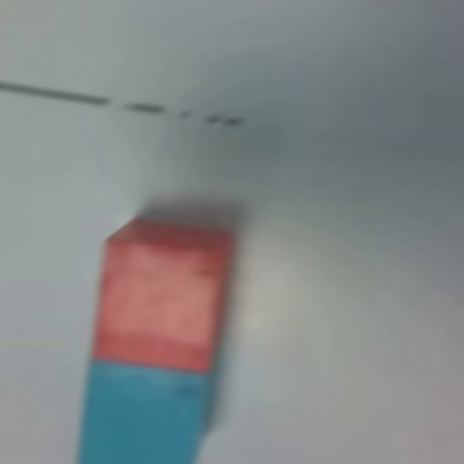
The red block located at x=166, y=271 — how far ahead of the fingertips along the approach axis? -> approx. 10.5 cm
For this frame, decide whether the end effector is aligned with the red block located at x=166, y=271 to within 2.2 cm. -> no
